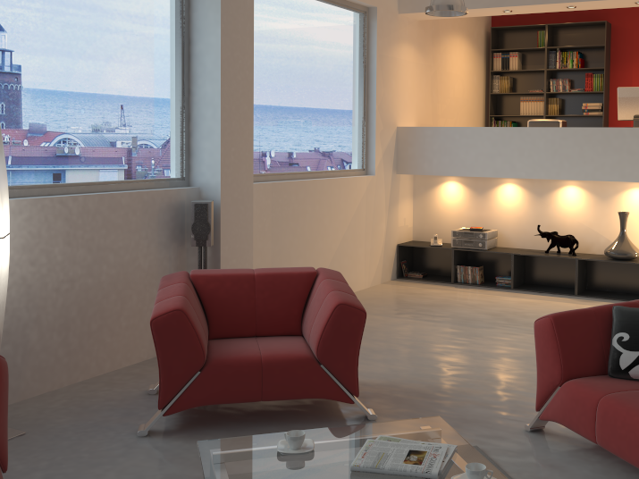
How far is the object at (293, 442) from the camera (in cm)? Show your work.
Opposite edges: (277, 444), (314, 442)
Real size ≈ 15.1 cm
Apparent size = sqrt((314 - 277)^2 + (444 - 442)^2) = 37 px
Focal length ≈ 790 px
Distance = focal length * real size / apparent size = 790 * 15.1 / 37 = 322.4 cm
